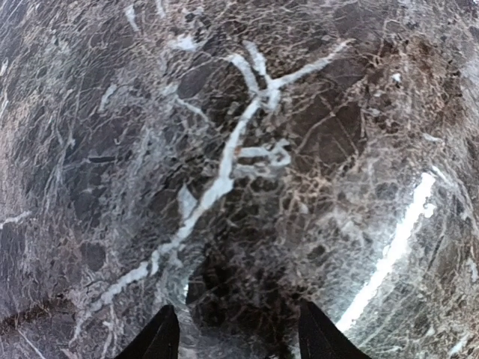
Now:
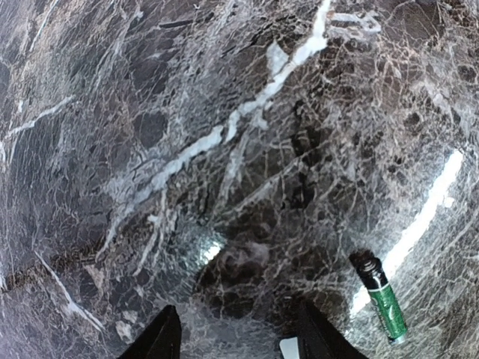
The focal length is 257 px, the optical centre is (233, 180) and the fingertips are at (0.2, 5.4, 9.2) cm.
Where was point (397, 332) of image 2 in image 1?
out of view
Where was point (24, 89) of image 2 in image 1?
out of view
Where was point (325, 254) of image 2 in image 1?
[240, 357]
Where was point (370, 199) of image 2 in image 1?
[275, 320]
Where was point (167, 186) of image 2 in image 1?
[113, 302]
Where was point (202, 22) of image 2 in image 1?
[122, 160]
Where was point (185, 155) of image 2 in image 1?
[122, 281]
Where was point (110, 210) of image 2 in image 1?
[74, 312]
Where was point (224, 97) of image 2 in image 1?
[145, 238]
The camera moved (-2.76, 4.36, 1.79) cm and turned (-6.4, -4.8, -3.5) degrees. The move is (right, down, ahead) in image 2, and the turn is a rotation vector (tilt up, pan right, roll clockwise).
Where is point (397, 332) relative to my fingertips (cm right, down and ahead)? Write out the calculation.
Same point in image 1: out of view, so can't triangulate
Depth ≈ 8.0 cm
Right of the camera ≈ 6.9 cm
Down from the camera ≈ 6.4 cm
From the fingertips = (right, down, depth) − fingertips = (6.9, 6.4, 8.0) − (0.2, 5.4, 9.2) = (6.7, 1.0, -1.2) cm
Between the fingers? no
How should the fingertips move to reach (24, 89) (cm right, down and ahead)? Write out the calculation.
Same point in image 1: out of view, so can't triangulate
Depth ≈ 12.8 cm
Right of the camera ≈ -14.3 cm
Down from the camera ≈ -6.3 cm
From the fingertips = (right, down, depth) − fingertips = (-14.3, -6.3, 12.8) − (0.2, 5.4, 9.2) = (-14.5, -11.7, 3.6) cm
Between the fingers? no
